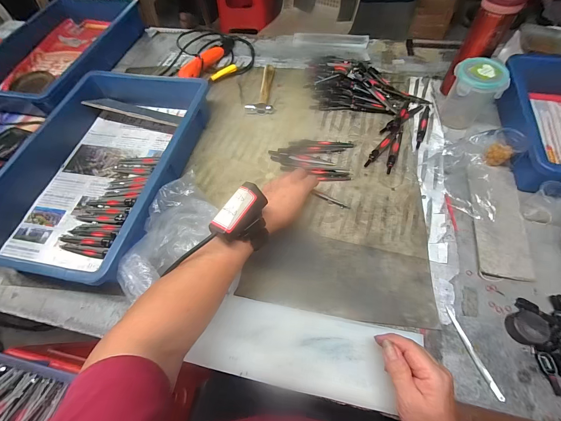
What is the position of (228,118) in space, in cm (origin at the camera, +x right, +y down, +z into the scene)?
(-11.7, -20.7, 58.6)

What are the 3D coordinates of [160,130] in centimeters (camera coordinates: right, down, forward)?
(-26.6, -17.6, 57.6)

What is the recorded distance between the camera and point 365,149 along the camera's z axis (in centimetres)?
52.2

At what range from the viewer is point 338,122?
560 mm

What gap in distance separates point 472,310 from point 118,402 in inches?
16.44

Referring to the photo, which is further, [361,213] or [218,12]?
[218,12]

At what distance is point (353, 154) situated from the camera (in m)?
0.52

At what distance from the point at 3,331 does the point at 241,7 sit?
2.14 meters

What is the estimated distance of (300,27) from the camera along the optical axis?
1322 mm

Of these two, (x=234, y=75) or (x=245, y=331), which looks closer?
(x=245, y=331)

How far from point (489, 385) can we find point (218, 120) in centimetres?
62.9

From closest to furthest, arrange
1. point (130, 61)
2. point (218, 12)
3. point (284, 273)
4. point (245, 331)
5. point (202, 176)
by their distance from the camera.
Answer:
point (245, 331)
point (284, 273)
point (202, 176)
point (130, 61)
point (218, 12)

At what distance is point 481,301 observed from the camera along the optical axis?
0.37 m

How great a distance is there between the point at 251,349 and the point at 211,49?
0.70 m

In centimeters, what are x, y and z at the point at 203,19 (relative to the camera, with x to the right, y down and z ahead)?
(-55.6, -138.4, 188.9)

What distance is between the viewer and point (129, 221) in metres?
0.38

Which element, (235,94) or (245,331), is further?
(235,94)

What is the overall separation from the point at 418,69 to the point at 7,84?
3.429 ft

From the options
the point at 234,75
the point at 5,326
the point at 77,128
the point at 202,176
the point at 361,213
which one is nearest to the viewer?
the point at 361,213

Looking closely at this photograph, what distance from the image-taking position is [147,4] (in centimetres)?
172.9

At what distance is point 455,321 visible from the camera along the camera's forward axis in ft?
1.16

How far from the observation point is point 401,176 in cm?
47.7

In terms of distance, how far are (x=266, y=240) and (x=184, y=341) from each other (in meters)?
0.20
